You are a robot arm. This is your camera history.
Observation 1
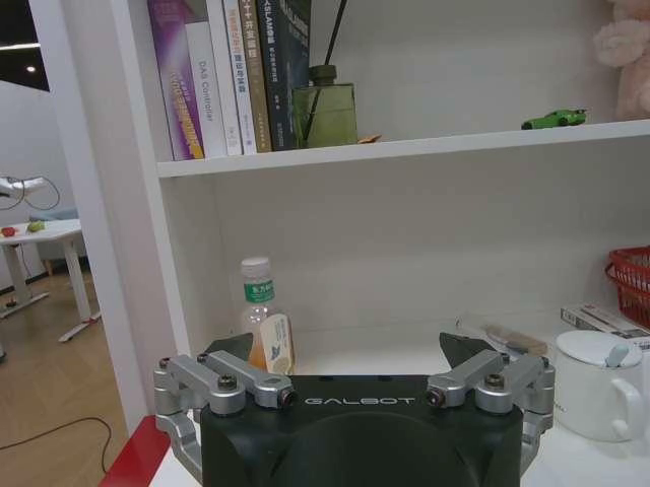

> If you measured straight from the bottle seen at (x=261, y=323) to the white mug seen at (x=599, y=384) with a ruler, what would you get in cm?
40.4 cm
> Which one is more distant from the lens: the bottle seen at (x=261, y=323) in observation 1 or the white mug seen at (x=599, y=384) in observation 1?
the bottle
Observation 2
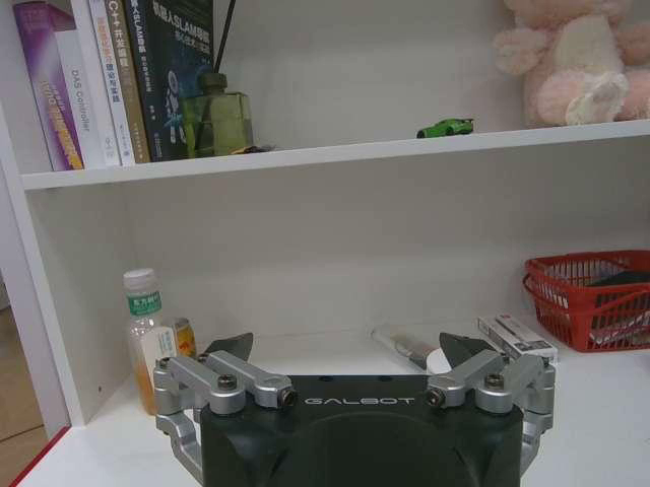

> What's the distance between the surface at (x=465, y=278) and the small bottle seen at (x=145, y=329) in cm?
55.7 cm
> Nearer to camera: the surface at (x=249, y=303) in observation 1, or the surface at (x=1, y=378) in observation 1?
the surface at (x=249, y=303) in observation 1
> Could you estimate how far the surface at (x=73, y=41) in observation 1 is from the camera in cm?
67.6 cm
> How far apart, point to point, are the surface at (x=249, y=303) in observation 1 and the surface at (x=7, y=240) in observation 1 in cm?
301.9 cm
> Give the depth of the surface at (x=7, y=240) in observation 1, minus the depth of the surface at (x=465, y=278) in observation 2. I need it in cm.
197.2 cm
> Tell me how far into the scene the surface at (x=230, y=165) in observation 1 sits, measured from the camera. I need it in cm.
48.7 cm
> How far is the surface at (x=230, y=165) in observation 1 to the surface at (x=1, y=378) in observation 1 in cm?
266.3 cm
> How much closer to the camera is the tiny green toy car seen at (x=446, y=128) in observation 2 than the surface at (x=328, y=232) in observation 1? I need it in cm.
21.2 cm
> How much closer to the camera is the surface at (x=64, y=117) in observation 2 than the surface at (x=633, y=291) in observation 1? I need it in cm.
16.6 cm
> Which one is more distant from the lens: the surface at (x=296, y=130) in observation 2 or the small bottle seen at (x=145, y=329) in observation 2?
the surface at (x=296, y=130) in observation 2
